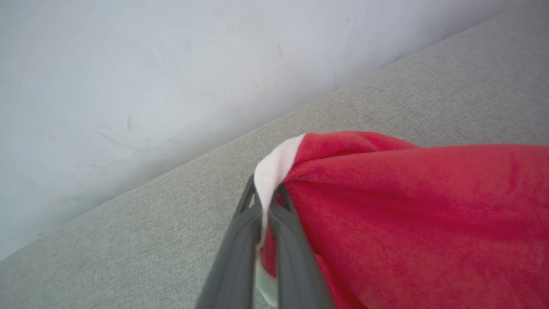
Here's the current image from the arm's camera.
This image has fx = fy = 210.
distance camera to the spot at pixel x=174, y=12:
8.2 in.
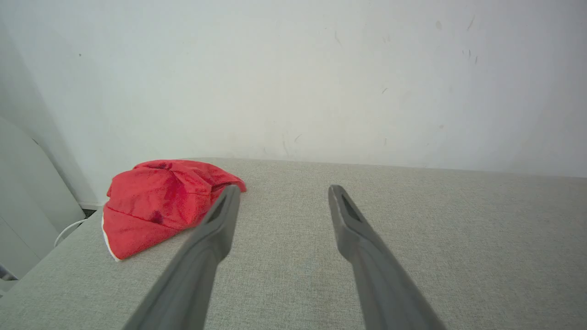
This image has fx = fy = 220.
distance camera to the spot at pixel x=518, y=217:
12.0 in.
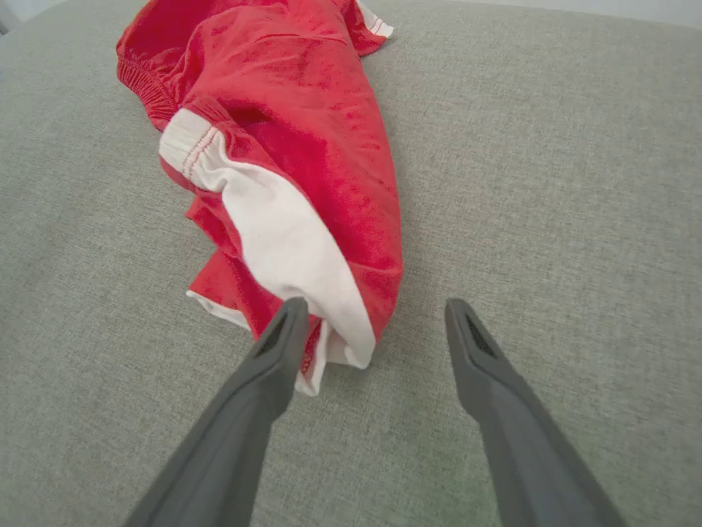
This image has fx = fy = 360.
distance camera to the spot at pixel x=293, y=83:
7.5 in.
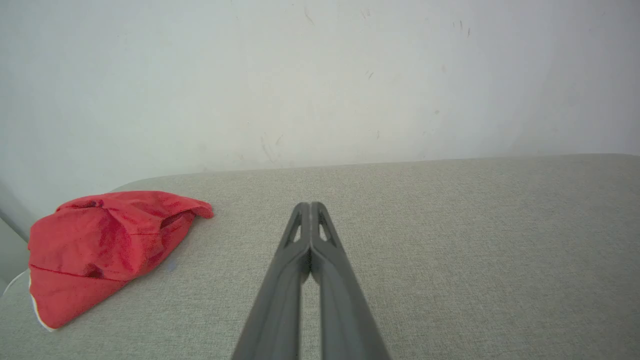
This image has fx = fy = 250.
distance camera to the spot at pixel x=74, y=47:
17.1 in.
